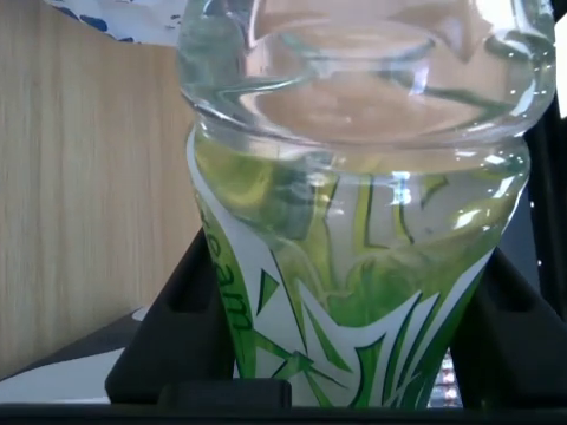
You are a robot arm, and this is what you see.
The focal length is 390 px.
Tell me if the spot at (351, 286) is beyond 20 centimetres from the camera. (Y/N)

N

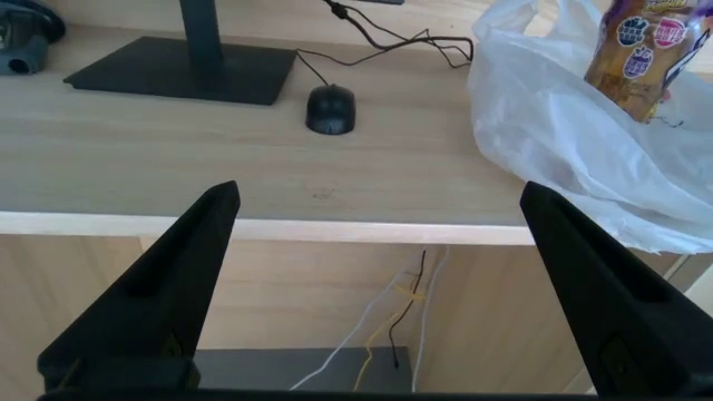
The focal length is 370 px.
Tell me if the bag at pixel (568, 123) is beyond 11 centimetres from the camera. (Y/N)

Y

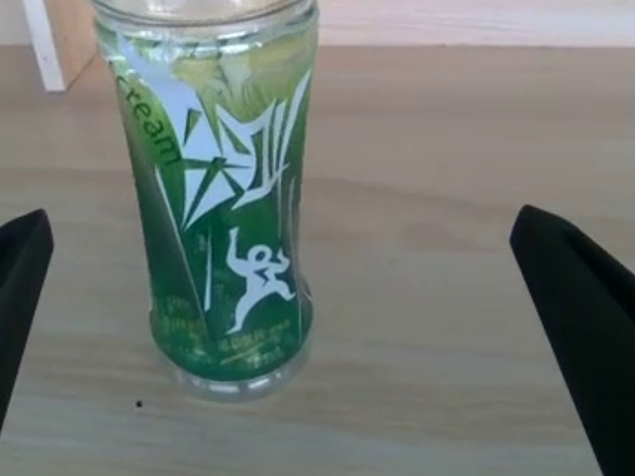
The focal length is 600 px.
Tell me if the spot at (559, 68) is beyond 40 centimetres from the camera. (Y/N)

Y

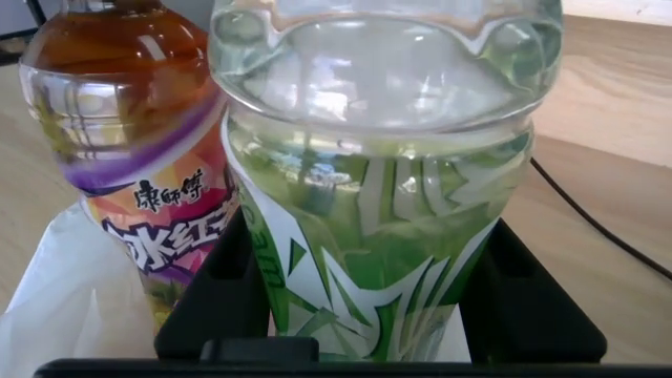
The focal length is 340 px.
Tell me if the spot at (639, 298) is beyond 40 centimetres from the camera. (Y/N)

N

